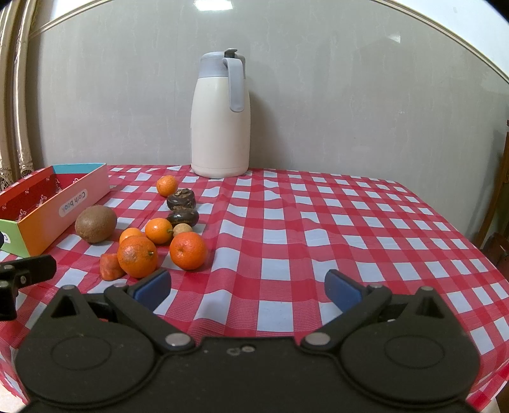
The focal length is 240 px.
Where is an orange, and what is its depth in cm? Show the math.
Position in the image: (188, 248)
Opposite edges: (179, 233), (196, 268)
Span in pixels = √((196 - 179)² + (268 - 233)²) = 39 px
Physical span ≈ 3.8 cm
Distance from the camera = focal length · physical span / span in pixels = 240 · 3.8 / 39 = 23.4 cm
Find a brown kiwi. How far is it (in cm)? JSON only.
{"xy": [96, 224], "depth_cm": 24.3}
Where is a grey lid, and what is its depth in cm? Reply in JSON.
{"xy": [212, 66], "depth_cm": 38.5}
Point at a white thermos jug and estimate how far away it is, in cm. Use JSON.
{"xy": [221, 111], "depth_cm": 41.6}
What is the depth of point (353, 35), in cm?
42.9
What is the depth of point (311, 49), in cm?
46.0
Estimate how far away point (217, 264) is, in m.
0.236
